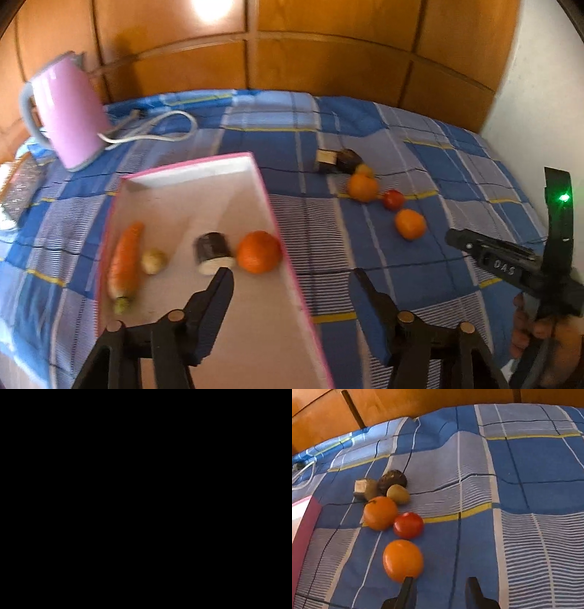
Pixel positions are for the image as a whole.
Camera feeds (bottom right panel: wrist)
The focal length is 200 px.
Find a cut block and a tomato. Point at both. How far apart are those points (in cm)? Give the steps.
Cut block: pixel (361, 487), depth ≈ 25.5 cm
Tomato: pixel (407, 524), depth ≈ 19.7 cm
Offset across the image ≈ 9.1 cm
Depth offset = 25.5 − 19.7 = 5.8 cm
Straight-line distance = √(offset across the image² + depth offset²) = √(9.1² + 5.8²) = 10.8 cm
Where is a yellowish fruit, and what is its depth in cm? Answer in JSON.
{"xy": [398, 493], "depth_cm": 23.5}
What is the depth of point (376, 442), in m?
0.362
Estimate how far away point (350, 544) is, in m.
0.228
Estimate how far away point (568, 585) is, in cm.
12.9
